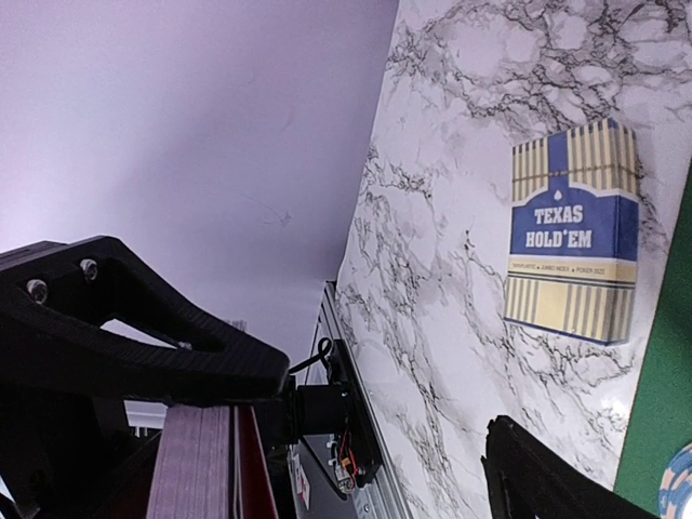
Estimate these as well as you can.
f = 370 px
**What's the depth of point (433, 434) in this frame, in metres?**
0.258

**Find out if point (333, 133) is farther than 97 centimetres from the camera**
No.

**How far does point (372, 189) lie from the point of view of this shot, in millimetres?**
432

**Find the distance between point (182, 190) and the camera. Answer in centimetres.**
48.3

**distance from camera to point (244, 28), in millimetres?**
392

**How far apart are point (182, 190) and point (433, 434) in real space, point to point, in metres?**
0.431

